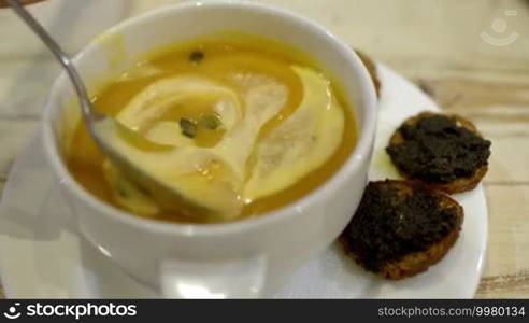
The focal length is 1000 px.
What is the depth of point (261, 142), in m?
0.367
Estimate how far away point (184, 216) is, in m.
0.346
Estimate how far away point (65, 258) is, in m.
0.382
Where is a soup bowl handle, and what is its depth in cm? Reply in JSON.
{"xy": [213, 278], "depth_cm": 32.5}
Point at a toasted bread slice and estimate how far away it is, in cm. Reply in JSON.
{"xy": [408, 232], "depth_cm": 38.0}
